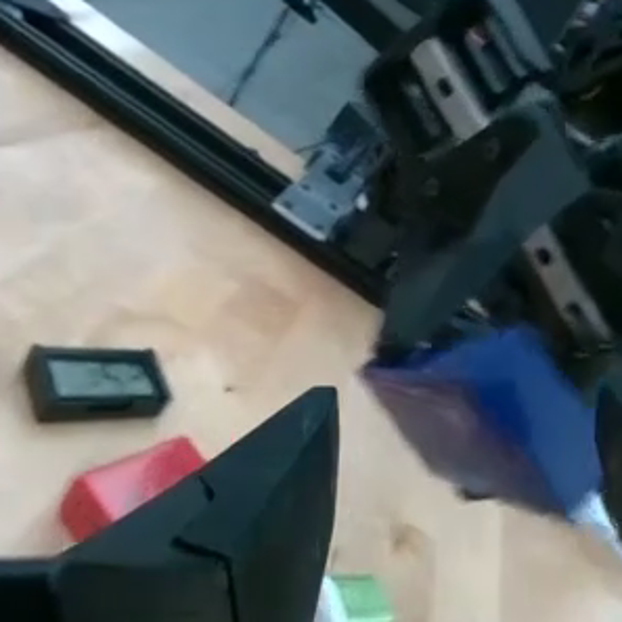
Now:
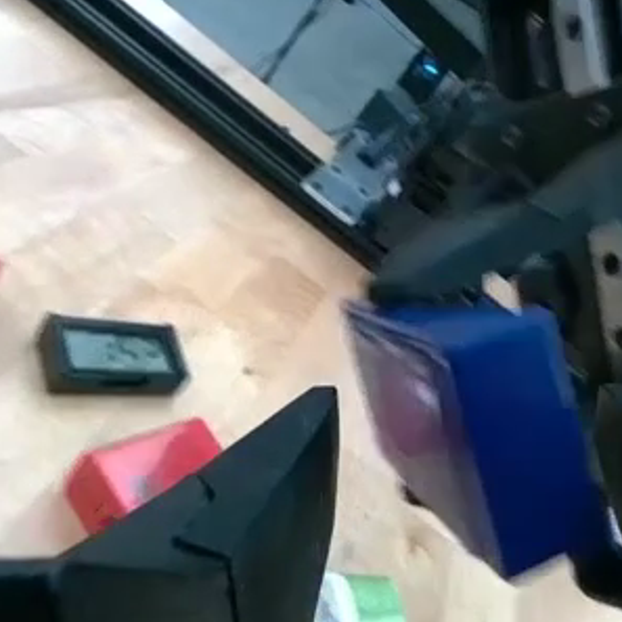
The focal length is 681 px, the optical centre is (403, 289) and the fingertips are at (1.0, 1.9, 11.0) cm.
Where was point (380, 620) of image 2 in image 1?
[367, 617]
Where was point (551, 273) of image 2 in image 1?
[502, 279]
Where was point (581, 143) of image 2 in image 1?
[489, 179]
